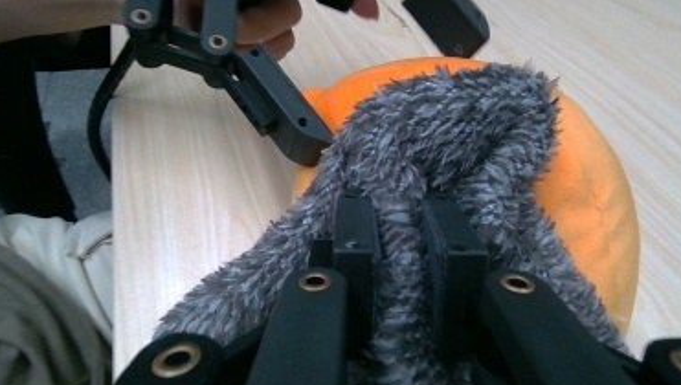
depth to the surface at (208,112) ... 0.301 metres
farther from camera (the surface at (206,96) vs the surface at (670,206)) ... The surface at (206,96)
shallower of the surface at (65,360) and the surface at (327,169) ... The surface at (327,169)
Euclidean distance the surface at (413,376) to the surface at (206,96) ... 0.291 metres
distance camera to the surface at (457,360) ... 0.073 metres
